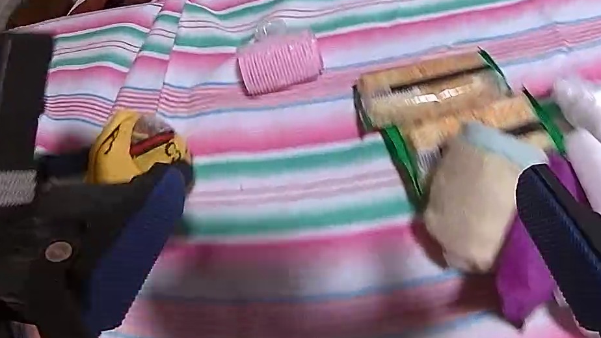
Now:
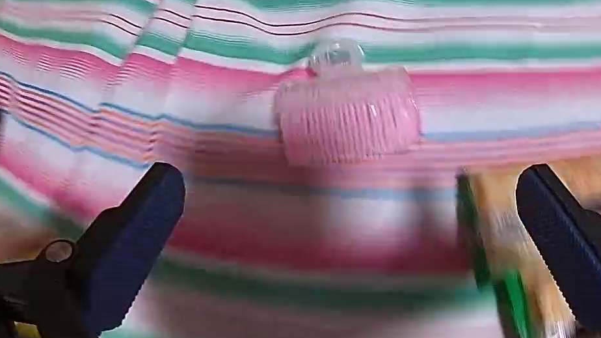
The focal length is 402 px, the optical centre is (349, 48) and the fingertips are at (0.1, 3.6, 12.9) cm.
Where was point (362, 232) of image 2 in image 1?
[295, 122]
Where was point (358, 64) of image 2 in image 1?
[285, 37]
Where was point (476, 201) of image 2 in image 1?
[359, 88]
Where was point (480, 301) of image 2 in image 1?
[376, 150]
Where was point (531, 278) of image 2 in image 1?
[405, 126]
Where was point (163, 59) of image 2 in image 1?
[160, 57]
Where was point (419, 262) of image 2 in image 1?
[332, 132]
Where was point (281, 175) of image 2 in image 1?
[243, 102]
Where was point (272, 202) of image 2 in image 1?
[239, 118]
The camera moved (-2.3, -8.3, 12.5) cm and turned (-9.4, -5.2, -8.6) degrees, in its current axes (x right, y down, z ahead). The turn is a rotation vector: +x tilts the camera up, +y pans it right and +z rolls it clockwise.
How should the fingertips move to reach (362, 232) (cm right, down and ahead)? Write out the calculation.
In image 1: (295, 122)
Lens distortion: large, but it has little effect on this depth
With the camera's turn undone = (295, 122) rotated by (9.4, 5.2, 8.6) degrees = (327, 49)
Shift in y = 49 − 232 = -183 px
Pixels from centre = 49 − 48 = 1 px
Depth = (focal length × move down − pixels from centre × move ahead) ÷ shift = (402 × (-8.3) − 1 × 12.5) ÷ (-183) = (-3336.6 − 12.5) ÷ (-183) = -3349.1 ÷ (-183) = 18.3 cm
Right of the camera ≈ 0.6 cm
Down from the camera ≈ 9.0 cm
From the fingertips = (right, down, depth) − fingertips = (0.6, 9.0, 18.3) − (0.1, 3.6, 12.9) = (0.5, 5.4, 5.4) cm
Between the fingers? no
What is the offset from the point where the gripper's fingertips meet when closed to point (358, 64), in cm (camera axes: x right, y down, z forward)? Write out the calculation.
In image 1: (285, 37)
Lens distortion: small
With the camera's turn undone = (285, 37) rotated by (9.4, 5.2, 8.6) degrees = (328, -36)
Shift in y = -36 − 64 = -100 px
Pixels from centre = -36 − 48 = -84 px
Depth = (focal length × move down − pixels from centre × move ahead) ÷ shift = (402 × (-8.3) − (-84) × 12.5) ÷ (-100) = (-3336.6 − (-1050)) ÷ (-100) = -2286.6 ÷ (-100) = 22.9 cm
Right of the camera = (x − centre x) × depth ÷ focal length = (358 − 349) × 22.9 ÷ 402 = 0.5 cm
Down from the camera = (y − centre y) × depth ÷ focal length = (64 − 48) × 22.9 ÷ 402 = 0.9 cm
From the fingertips = (right, down, depth) − fingertips = (0.5, 0.9, 22.9) − (0.1, 3.6, 12.9) = (0.4, -2.7, 10.0) cm
Between the fingers? no
